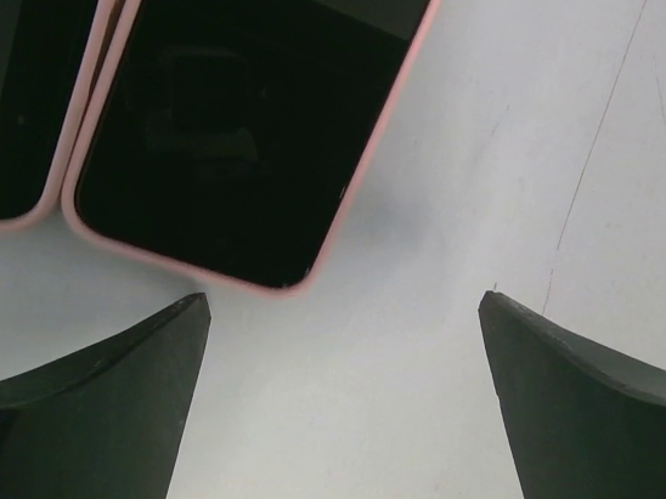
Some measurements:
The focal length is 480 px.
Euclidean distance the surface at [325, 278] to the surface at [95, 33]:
9.5 centimetres.
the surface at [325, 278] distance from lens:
16.1 centimetres.
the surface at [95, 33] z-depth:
11.3 centimetres.
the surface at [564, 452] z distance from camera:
9.0 centimetres.
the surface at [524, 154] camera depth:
17.0 centimetres.
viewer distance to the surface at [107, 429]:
9.1 centimetres.
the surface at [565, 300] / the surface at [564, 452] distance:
12.2 centimetres.
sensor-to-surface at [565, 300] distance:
19.8 centimetres.
